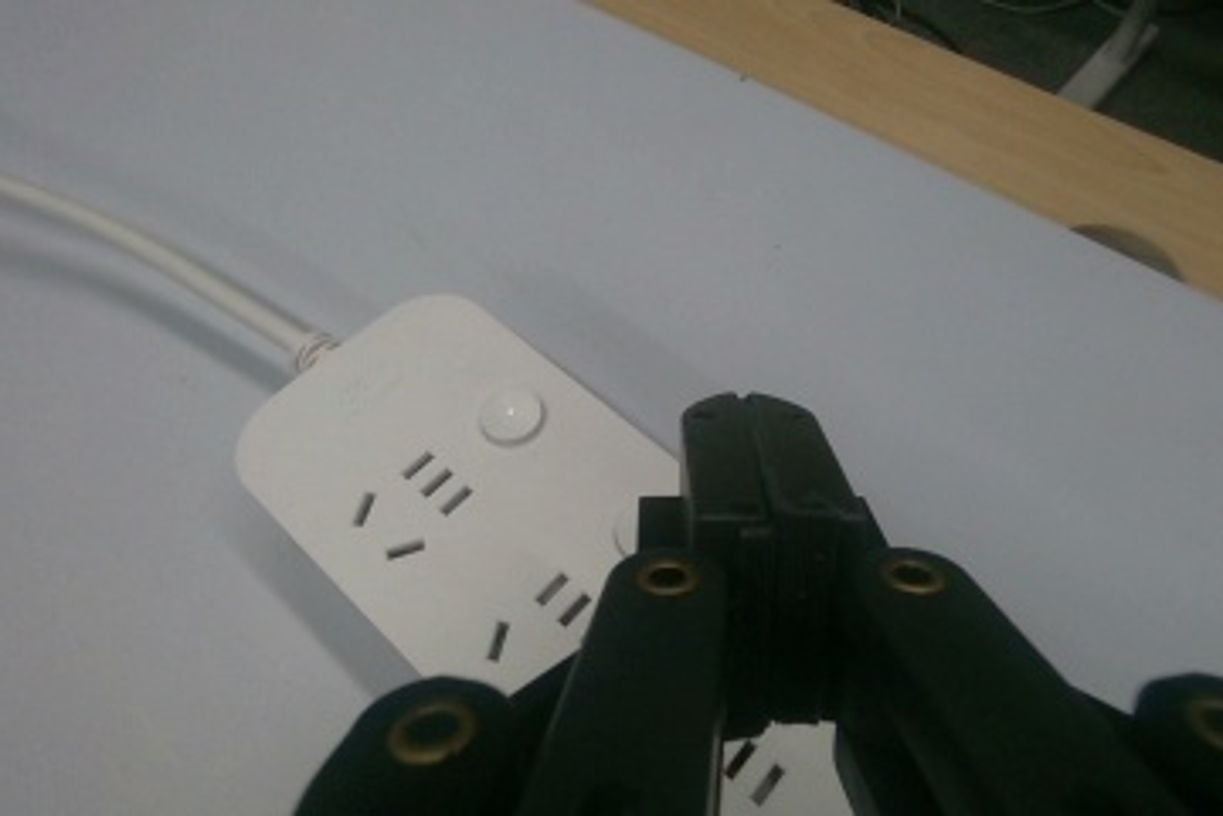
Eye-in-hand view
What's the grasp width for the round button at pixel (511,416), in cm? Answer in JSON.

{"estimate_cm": 1.4}

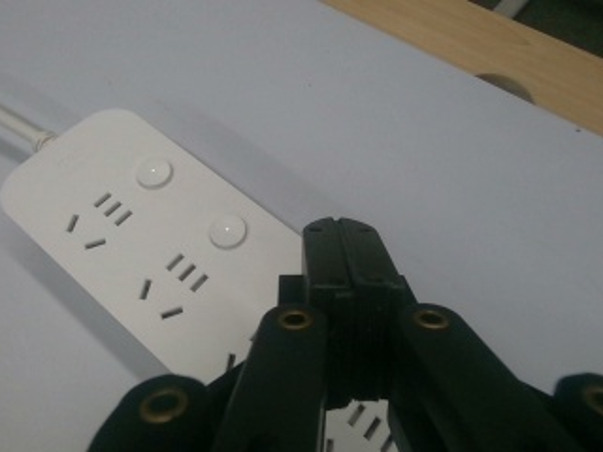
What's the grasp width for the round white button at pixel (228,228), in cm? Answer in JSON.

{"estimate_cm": 1.4}

